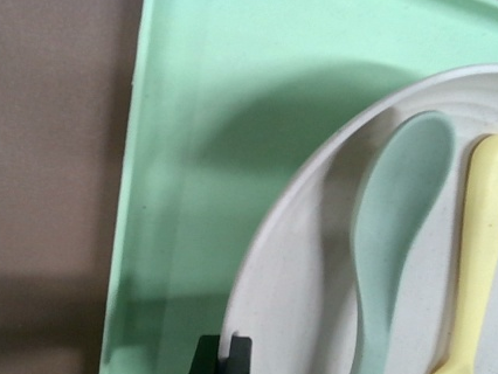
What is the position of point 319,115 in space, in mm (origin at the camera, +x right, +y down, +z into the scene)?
(28, -29, 184)

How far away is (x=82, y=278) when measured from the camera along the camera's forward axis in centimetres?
16.6

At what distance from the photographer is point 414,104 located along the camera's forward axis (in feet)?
0.514

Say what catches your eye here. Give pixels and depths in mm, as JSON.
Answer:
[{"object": "tray", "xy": [213, 98], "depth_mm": 165}, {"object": "fork", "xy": [471, 298], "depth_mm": 195}]

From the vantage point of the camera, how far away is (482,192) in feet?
0.599

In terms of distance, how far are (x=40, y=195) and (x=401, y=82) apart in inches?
5.93

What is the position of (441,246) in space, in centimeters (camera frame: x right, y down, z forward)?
(8.2, 2.5, 19.1)

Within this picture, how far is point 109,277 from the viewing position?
170 millimetres

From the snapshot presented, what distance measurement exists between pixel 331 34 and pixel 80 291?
0.137 m

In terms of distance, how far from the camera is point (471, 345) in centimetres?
20.0

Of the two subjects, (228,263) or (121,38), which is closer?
(121,38)

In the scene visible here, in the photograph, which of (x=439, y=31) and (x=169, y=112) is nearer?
(x=169, y=112)

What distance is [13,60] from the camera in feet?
0.471

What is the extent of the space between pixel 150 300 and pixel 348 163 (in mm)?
91

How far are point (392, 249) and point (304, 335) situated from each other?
47mm

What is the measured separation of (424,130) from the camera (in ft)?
0.493

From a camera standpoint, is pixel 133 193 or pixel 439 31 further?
pixel 439 31

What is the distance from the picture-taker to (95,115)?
15.6 cm
